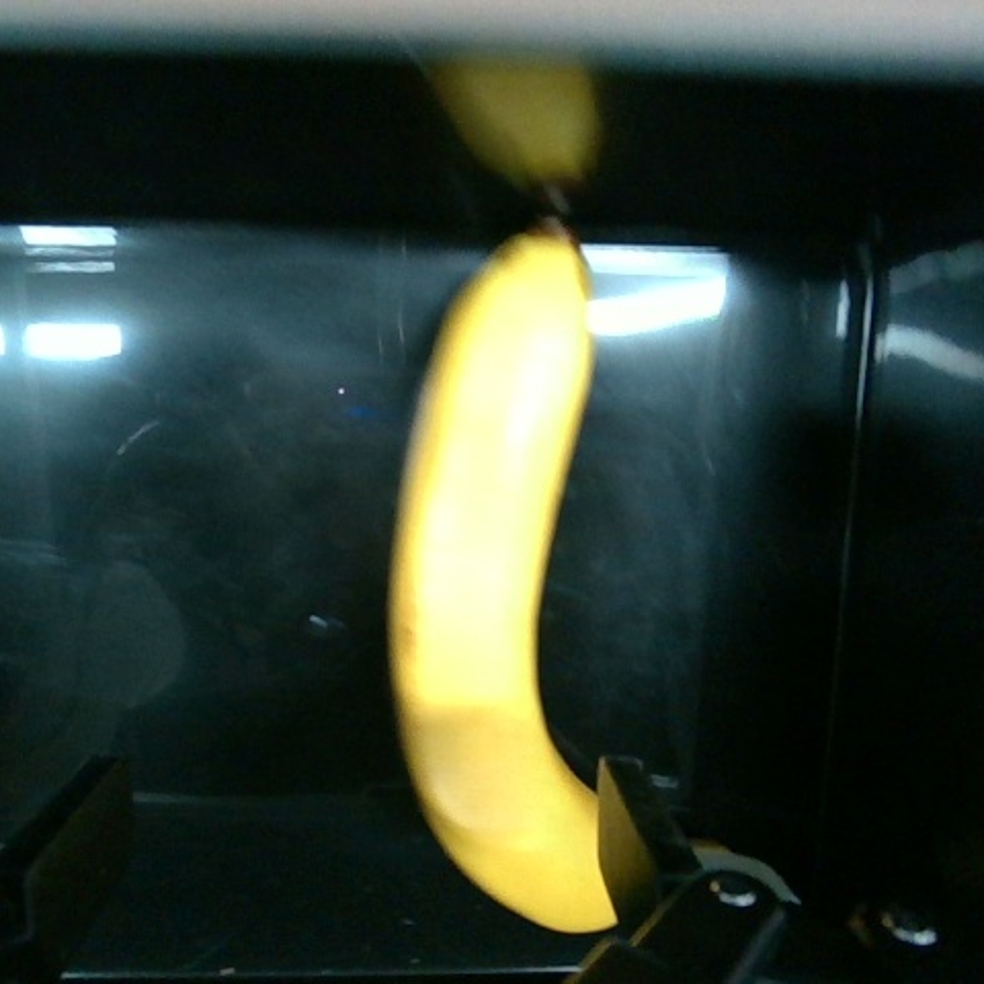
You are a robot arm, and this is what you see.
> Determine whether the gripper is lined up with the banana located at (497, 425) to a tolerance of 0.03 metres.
No
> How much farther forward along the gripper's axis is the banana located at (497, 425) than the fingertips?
2.1 centimetres
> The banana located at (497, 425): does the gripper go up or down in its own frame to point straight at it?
Up
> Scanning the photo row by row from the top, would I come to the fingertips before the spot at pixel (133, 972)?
Yes
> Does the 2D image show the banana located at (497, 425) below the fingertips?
No
